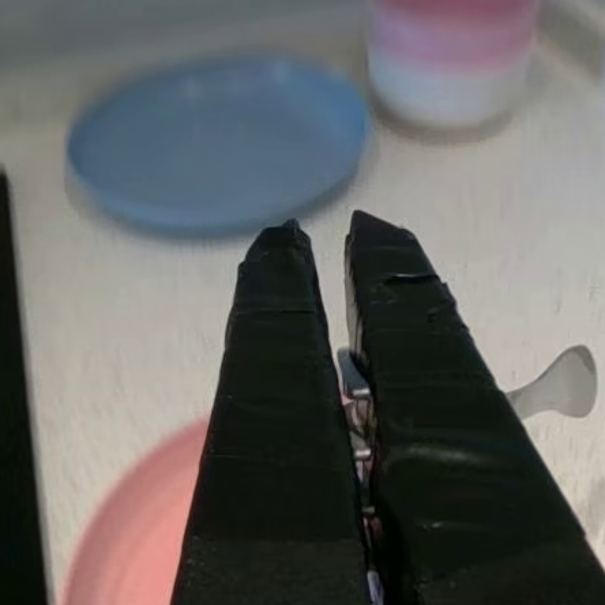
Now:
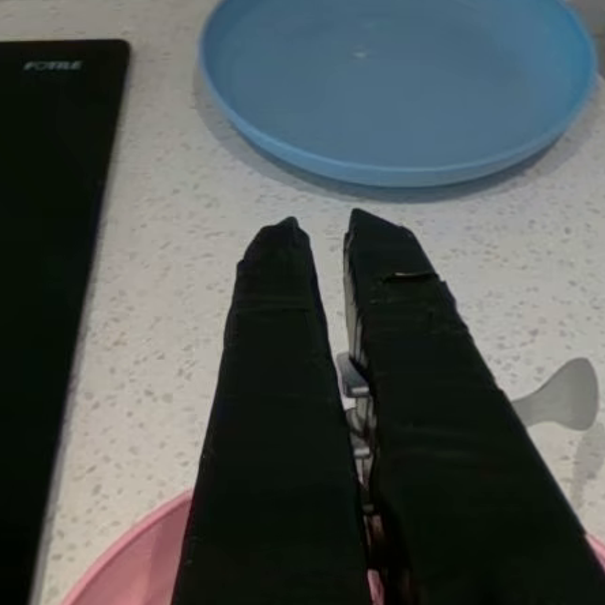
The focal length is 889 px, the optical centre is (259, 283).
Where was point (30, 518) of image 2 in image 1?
[31, 512]
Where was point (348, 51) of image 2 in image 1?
[182, 141]
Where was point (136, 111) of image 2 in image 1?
[25, 217]
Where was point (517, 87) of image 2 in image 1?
[317, 142]
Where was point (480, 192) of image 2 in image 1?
[309, 220]
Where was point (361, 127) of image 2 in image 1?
[208, 192]
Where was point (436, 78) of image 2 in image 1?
[255, 147]
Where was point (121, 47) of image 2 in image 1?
out of view
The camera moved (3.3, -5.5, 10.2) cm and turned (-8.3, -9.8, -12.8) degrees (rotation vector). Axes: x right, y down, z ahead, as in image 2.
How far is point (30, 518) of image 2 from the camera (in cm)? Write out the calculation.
Same point in image 1: (31, 512)
Lens distortion: small
Corrected for the turn = (31, 512) rotated by (8.3, 9.8, 12.8) degrees = (162, 338)
Parallax in y = 338 − 518 = -180 px
Pixels from centre = 338 − 283 = 55 px
Depth = (focal length × move down − pixels from centre × move ahead) ÷ parallax = (889 × (-5.5) − 55 × 10.2) ÷ (-180) = (-4889.5 − 561) ÷ (-180) = -5450.5 ÷ (-180) = 30.3 cm
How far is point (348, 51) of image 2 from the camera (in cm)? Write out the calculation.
Same point in image 1: (182, 141)
Lens distortion: small
Corrected for the turn = (182, 141) rotated by (8.3, 9.8, 12.8) degrees = (383, 8)
Parallax in y = 8 − 51 = -43 px
Pixels from centre = 8 − 283 = -275 px
Depth = (focal length × move down − pixels from centre × move ahead) ÷ parallax = (889 × (-5.5) − (-275) × 10.2) ÷ (-43) = (-4889.5 − (-2805)) ÷ (-43) = -2084.5 ÷ (-43) = 48.5 cm
